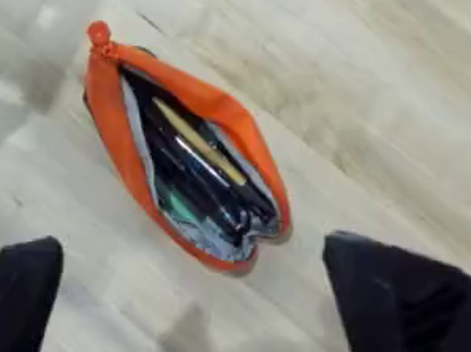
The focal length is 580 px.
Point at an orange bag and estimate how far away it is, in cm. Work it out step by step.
Position in the image: (177, 131)
Endpoints: (91, 41), (263, 237)
Size in the image = √((263 - 91)² + (237 - 41)²) = 261 px
Actual size ≈ 21.4 cm
Depth = focal length · actual size / size in the image = 580 · 21.4 / 261 = 47.6 cm
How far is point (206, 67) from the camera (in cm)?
54.7
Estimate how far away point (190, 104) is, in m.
0.454
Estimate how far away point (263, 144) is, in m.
0.455
